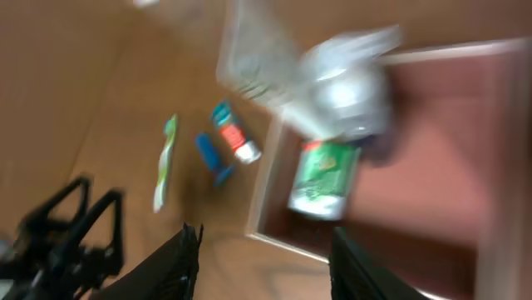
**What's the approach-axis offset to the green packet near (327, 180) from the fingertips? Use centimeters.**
roughly 19.2 centimeters

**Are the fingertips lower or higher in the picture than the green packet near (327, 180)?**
lower

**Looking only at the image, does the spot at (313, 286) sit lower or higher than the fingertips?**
lower

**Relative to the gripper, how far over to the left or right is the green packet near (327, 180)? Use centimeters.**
7.1 centimeters to the right

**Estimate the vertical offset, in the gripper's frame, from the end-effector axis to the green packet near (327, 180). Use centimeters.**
8.8 centimeters down

